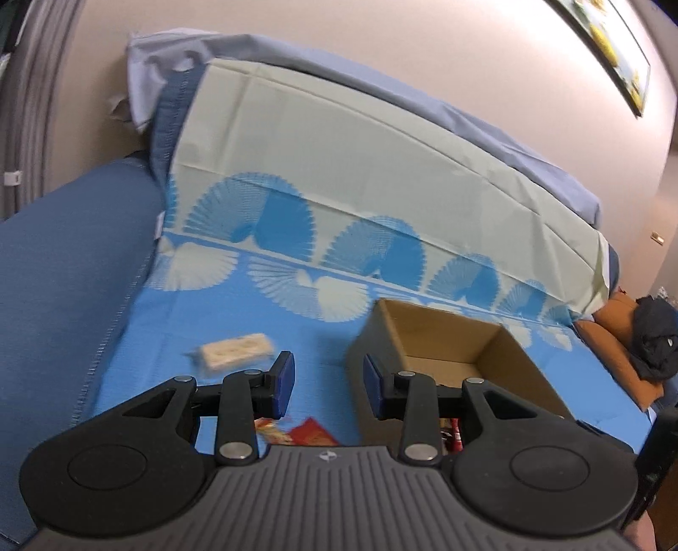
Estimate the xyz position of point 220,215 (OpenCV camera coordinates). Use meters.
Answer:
(-0.226, -0.135, 0.597)

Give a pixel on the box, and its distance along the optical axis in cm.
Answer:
(445, 339), 52.7 cm

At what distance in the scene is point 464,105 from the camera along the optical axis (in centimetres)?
75.9

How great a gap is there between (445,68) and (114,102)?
86.0 centimetres

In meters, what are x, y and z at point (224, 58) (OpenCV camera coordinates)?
(-0.227, -0.469, 0.507)

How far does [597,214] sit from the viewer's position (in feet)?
3.211

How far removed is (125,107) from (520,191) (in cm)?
105.1

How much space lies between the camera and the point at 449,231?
2.507ft

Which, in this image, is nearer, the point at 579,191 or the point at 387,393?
the point at 387,393

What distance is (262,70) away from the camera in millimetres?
531

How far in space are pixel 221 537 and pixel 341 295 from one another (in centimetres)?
64.4

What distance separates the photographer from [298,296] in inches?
24.63

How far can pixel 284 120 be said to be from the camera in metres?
0.572

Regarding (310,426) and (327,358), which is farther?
(327,358)

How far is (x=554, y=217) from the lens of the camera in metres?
0.865

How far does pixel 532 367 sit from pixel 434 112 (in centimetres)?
61.5

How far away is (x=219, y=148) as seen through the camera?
551 mm

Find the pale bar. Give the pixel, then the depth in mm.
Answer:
[235, 350], 407 mm

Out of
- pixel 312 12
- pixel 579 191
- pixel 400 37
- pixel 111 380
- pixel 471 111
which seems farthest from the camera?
pixel 579 191
